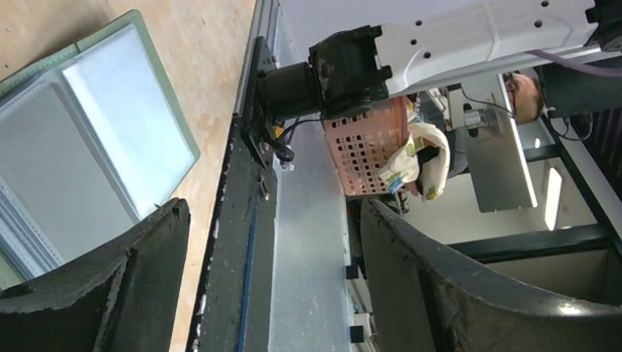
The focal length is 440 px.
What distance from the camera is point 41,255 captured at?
6.45 inches

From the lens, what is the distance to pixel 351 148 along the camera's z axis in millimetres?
977

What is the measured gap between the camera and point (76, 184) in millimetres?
183

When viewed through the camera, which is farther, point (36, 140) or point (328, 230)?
point (328, 230)

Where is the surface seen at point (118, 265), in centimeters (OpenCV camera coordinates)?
(-3.9, 1.8, 8.5)

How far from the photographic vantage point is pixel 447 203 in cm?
519.4

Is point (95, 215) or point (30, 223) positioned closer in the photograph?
point (30, 223)

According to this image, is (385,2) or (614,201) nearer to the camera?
(385,2)

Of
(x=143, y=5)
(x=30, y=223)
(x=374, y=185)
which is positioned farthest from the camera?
(x=374, y=185)

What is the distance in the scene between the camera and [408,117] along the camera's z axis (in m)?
0.91

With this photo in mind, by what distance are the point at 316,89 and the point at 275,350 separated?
0.28 m

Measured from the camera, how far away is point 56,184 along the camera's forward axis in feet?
0.56

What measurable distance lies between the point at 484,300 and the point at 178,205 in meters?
0.09

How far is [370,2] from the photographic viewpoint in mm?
762

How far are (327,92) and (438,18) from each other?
0.13 metres

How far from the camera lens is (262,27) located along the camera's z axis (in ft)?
1.99

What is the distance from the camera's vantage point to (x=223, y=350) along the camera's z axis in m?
0.32

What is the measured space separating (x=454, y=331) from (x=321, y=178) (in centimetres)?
76.6

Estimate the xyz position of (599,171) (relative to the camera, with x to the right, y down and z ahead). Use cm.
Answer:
(303.6, -5.8, 484.1)

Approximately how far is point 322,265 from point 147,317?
612 mm

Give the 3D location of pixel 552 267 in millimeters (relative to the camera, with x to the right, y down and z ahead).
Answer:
(2407, 906, 4619)

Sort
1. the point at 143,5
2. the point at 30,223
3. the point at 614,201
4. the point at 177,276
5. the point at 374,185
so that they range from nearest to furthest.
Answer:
the point at 177,276, the point at 30,223, the point at 143,5, the point at 374,185, the point at 614,201

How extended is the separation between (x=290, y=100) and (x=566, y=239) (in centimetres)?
492.7
